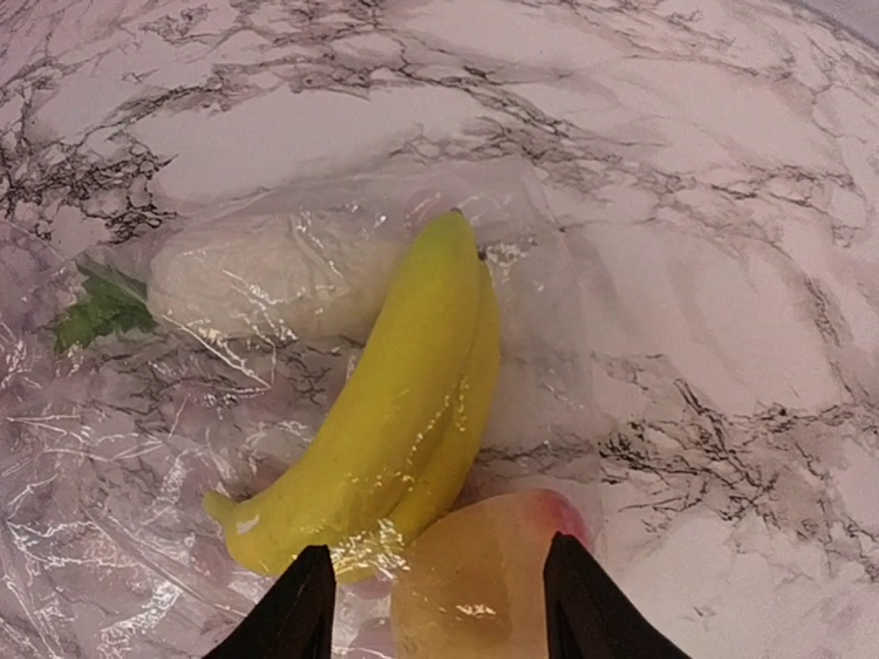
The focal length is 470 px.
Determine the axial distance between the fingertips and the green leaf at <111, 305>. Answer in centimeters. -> In the pointing direction, the distance still to close between the jaws and the green leaf at <111, 305> is 14.5 cm.
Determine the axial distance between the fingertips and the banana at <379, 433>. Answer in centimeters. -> In the pointing direction, the distance still to close between the jaws and the banana at <379, 433> is 4.5 cm.
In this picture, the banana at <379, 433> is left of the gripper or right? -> Relative to the end effector, the banana at <379, 433> falls on the left.
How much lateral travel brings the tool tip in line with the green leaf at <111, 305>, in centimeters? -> The side-to-side move that centers the gripper on the green leaf at <111, 305> is 18.0 cm to the left.
